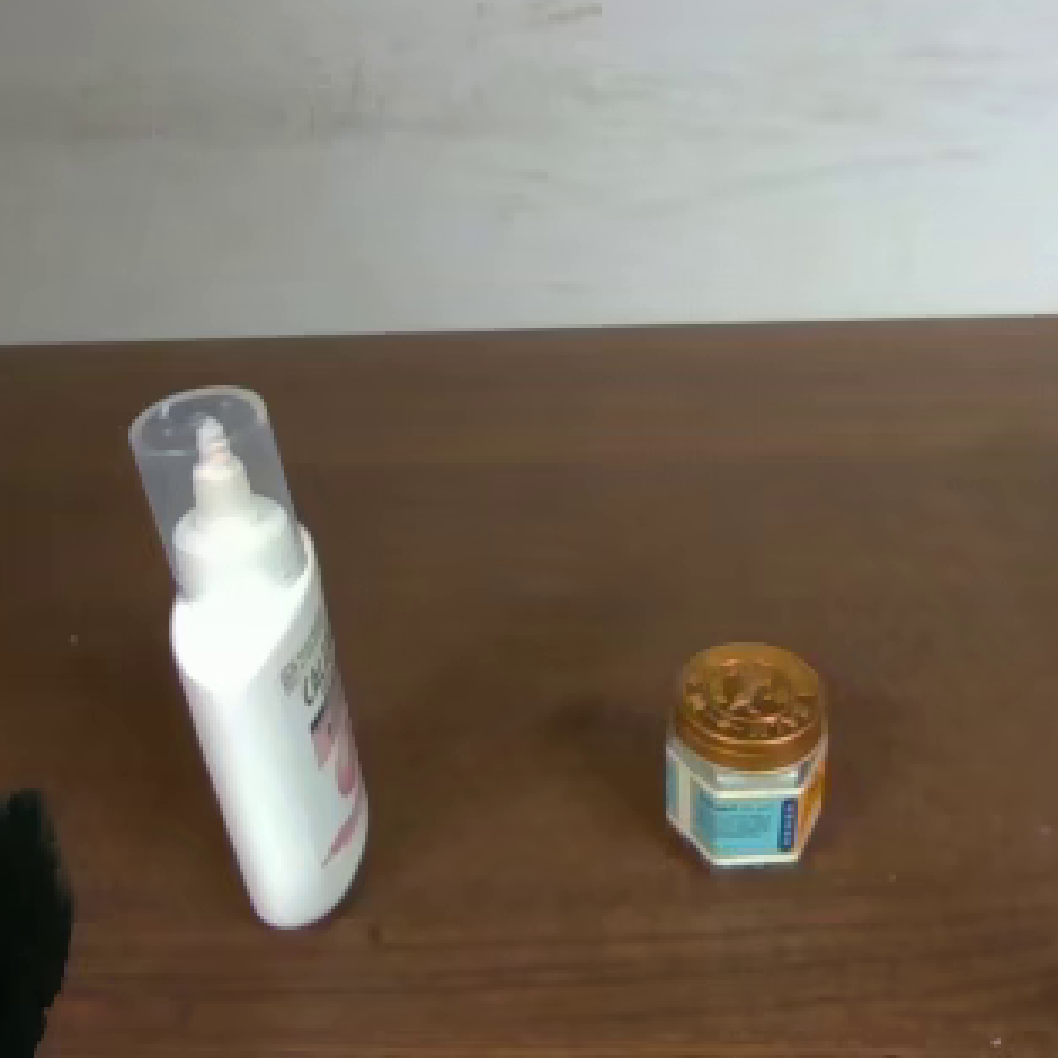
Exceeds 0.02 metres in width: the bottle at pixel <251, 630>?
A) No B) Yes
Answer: B
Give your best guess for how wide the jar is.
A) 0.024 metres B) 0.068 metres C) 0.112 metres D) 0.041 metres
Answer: D
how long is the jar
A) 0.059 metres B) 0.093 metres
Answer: A
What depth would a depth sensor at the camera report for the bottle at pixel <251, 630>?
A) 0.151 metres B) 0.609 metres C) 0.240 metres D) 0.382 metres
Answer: C
